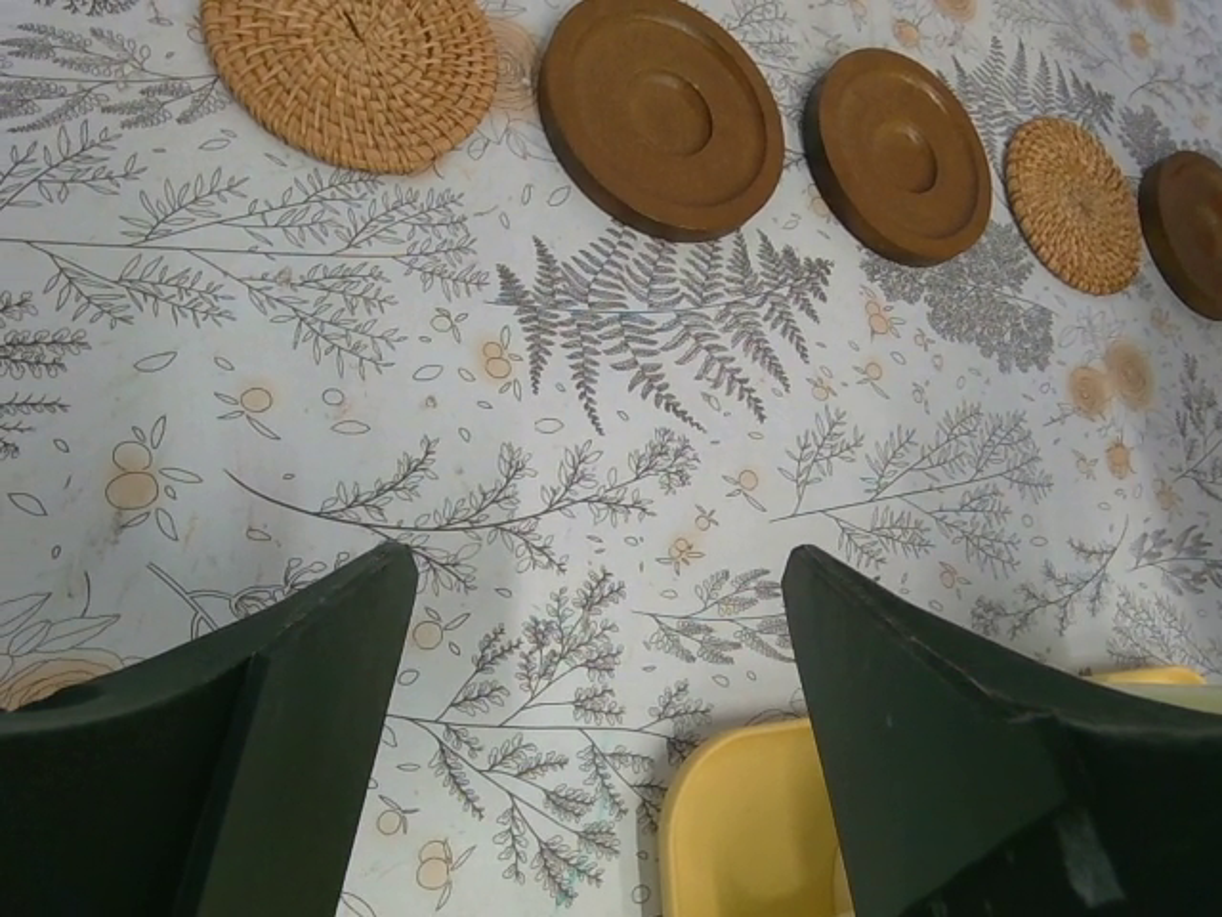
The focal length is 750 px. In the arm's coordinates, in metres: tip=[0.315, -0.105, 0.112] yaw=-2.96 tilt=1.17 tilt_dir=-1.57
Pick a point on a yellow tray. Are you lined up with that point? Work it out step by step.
Yellow tray: at (749, 831)
Spot straight below the gripper: (475, 600)
Gap right in the image ≈ 0.100 m
Gap up in the image ≈ -0.076 m
Image right, in the arm's axes = (cos(yaw), sin(yaw)) = (cos(-2.96), sin(-2.96)) = (-0.984, -0.181)
Image up, in the arm's axes = (-sin(yaw), cos(yaw)) = (0.181, -0.984)
Move = gap right · image right + gap up · image up = 0.100 · (-0.984, -0.181) + (-0.076) · (0.181, -0.984) = (-0.112, 0.057) m
Goal = tip + move = (0.315, -0.105) + (-0.112, 0.057) = (0.203, -0.048) m
Length of the move = √((-0.112)² + 0.057²) = 0.126 m
Lined up (within 0.02 m)? 0.126 ≥ 0.02, so no
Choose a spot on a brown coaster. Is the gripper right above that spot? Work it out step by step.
Brown coaster: at (659, 115)
Spot straight below the gripper: (475, 600)
Gap right in the image ≈ 0.063 m
Gap up in the image ≈ 0.198 m
Image right, in the arm's axes = (cos(yaw), sin(yaw)) = (cos(-2.96), sin(-2.96)) = (-0.984, -0.181)
Image up, in the arm's axes = (-sin(yaw), cos(yaw)) = (0.181, -0.984)
Move = gap right · image right + gap up · image up = 0.063 · (-0.984, -0.181) + 0.198 · (0.181, -0.984) = (-0.026, -0.206) m
Goal = tip + move = (0.315, -0.105) + (-0.026, -0.206) = (0.289, -0.311) m
Length of the move = √((-0.026)² + (-0.206)²) = 0.208 m
Lined up (within 0.02 m)? 0.208 ≥ 0.02, so no
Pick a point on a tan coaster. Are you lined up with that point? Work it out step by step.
Tan coaster: at (1072, 199)
Spot straight below the gripper: (475, 600)
Gap right in the image ≈ 0.320 m
Gap up in the image ≈ 0.231 m
Image right, in the arm's axes = (cos(yaw), sin(yaw)) = (cos(-2.96), sin(-2.96)) = (-0.984, -0.181)
Image up, in the arm's axes = (-sin(yaw), cos(yaw)) = (0.181, -0.984)
Move = gap right · image right + gap up · image up = 0.320 · (-0.984, -0.181) + 0.231 · (0.181, -0.984) = (-0.273, -0.285) m
Goal = tip + move = (0.315, -0.105) + (-0.273, -0.285) = (0.042, -0.390) m
Length of the move = √((-0.273)² + (-0.285)²) = 0.395 m
Lined up (within 0.02 m)? 0.395 ≥ 0.02, so no
